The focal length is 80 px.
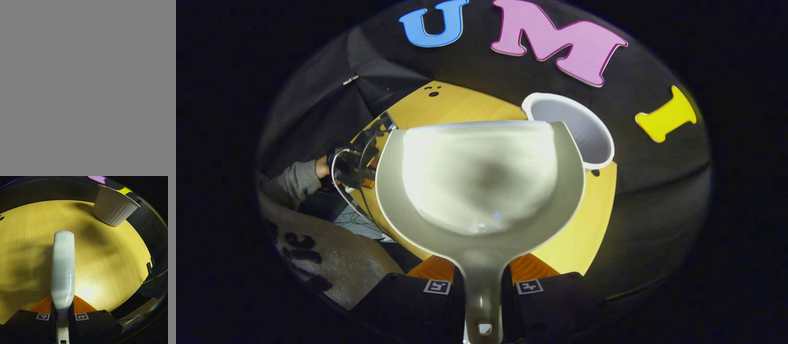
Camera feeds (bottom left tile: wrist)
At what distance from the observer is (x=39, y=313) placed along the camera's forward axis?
53mm

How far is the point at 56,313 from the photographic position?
0.079 metres

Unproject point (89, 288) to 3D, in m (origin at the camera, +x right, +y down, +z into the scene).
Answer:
(0.019, 0.085, 0.189)

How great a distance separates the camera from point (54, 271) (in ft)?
0.309

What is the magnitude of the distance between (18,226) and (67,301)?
28.9 cm

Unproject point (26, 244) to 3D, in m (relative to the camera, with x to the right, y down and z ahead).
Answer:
(-0.155, -0.051, 0.157)

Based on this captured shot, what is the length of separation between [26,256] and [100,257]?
0.211 metres

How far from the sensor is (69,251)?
108mm

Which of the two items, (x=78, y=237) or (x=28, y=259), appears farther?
(x=78, y=237)

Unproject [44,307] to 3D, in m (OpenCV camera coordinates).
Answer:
(-0.049, 0.077, 0.073)

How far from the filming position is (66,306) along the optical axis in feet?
0.282

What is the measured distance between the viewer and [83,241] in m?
0.218

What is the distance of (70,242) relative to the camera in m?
0.114

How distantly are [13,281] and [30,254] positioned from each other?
97 millimetres

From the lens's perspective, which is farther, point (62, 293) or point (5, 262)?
point (5, 262)

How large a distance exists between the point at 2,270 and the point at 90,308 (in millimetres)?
241

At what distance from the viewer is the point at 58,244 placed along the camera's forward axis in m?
0.105

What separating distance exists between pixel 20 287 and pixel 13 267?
0.063 m

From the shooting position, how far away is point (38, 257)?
16.2 cm

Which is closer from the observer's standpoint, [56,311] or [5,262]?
[56,311]
